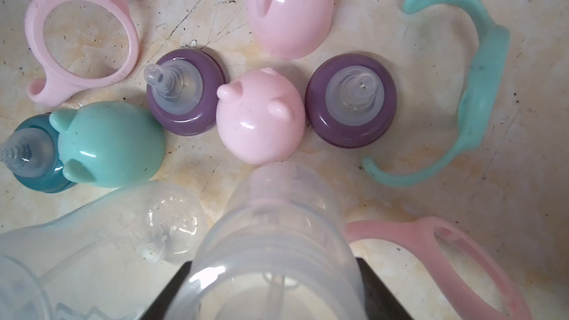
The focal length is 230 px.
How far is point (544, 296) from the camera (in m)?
0.169
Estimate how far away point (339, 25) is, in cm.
19.1
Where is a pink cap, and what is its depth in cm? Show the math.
Pixel: (260, 116)
Endpoints: (217, 125), (304, 108)
Size in pixels = √((304 - 217)² + (125 - 108)²) = 89 px
Physical size ≈ 6.0 cm
Distance = focal length · physical size / size in pixels = 230 · 6.0 / 89 = 15.5 cm
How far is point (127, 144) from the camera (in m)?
0.174
